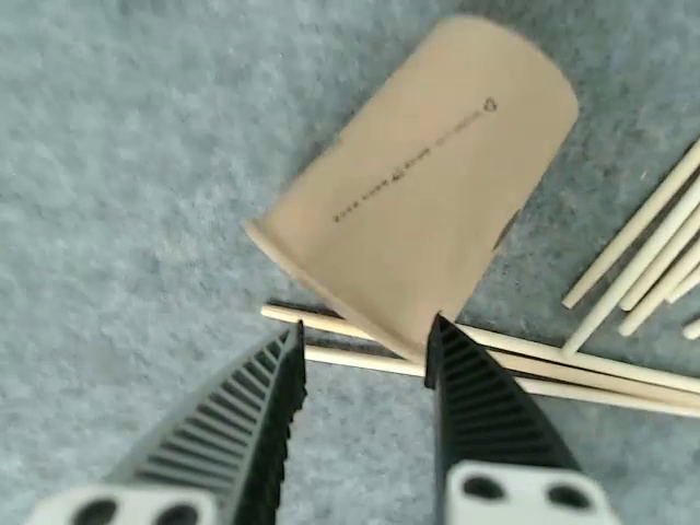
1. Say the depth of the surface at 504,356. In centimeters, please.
I'd say 19.8 cm.
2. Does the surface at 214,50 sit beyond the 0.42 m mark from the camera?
Nope.
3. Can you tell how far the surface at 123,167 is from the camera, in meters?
Maybe 0.185 m.
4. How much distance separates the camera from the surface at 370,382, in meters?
It's about 0.204 m away.
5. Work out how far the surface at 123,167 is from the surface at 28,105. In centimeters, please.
My estimate is 4.0 cm.
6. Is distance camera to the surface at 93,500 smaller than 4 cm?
Nope.
